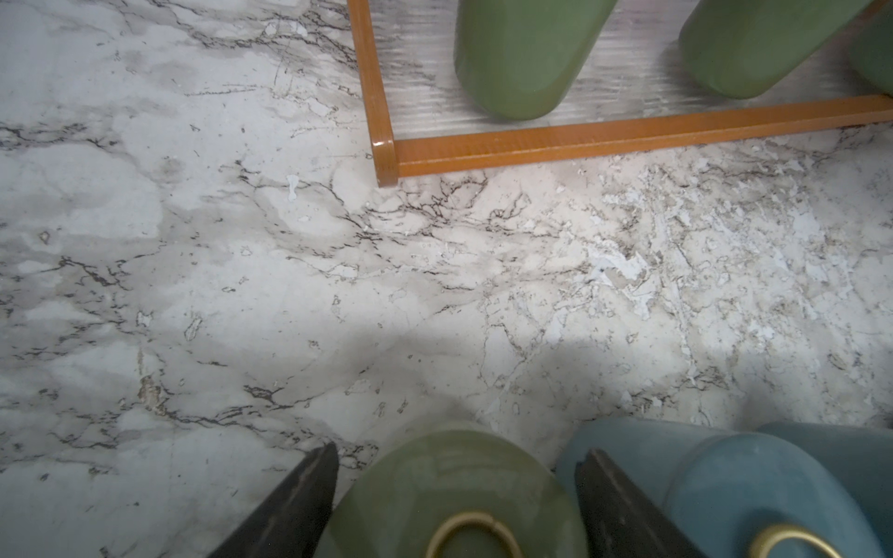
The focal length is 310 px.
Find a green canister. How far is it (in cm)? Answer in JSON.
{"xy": [525, 43], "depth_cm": 14.3}
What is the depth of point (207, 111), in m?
0.185
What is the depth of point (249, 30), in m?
0.204
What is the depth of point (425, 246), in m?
0.182
